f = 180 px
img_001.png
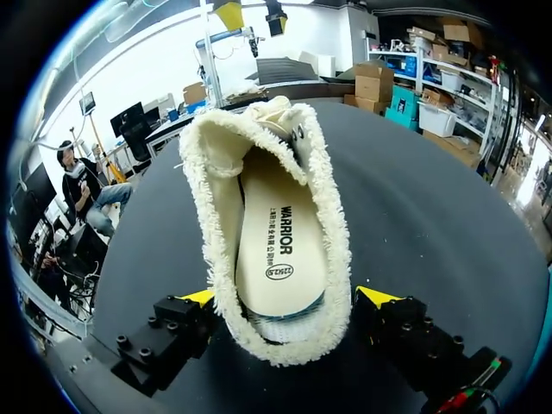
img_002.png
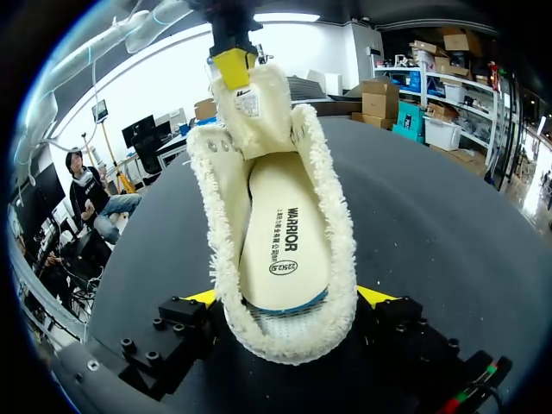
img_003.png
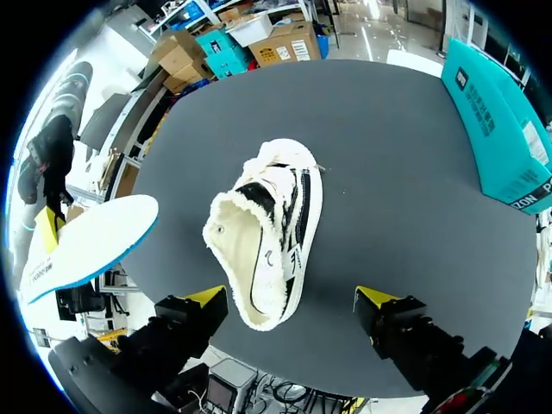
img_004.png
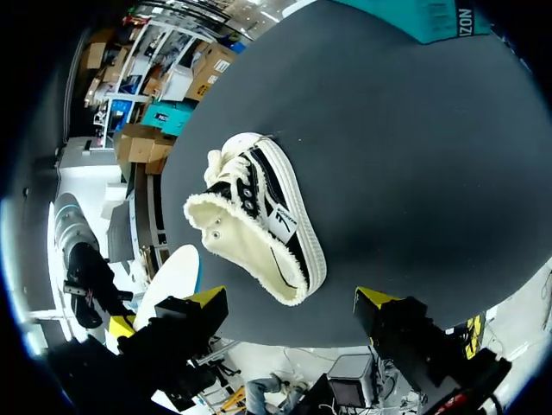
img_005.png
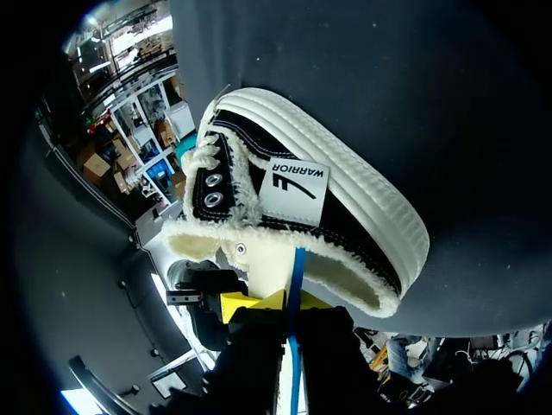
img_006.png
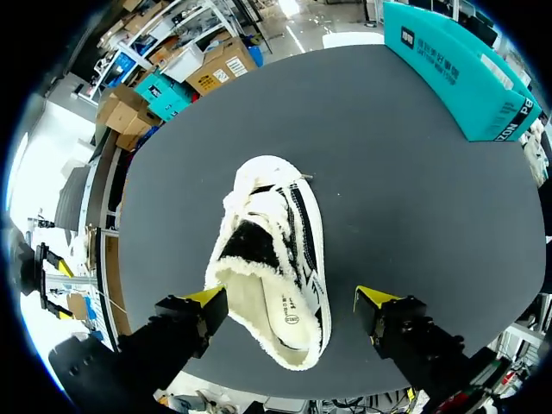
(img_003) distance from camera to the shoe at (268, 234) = 14.8 centimeters
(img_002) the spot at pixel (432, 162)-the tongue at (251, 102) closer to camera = the tongue at (251, 102)
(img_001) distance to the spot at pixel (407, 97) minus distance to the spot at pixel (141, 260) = 81.7 centimeters
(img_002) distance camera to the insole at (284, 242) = 11.7 centimeters
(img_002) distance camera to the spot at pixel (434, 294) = 9.3 centimeters
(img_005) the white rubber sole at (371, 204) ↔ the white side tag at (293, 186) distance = 4.3 centimeters
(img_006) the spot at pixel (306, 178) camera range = 24.2 centimeters
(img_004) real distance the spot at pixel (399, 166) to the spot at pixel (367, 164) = 3.9 centimeters
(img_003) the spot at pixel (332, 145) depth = 26.9 centimeters
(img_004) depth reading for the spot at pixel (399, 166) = 16.5 centimeters
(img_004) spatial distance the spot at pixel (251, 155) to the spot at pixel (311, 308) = 22.8 centimeters
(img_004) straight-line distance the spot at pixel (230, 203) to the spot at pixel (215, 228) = 7.3 centimeters
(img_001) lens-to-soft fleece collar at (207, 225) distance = 8.4 centimeters
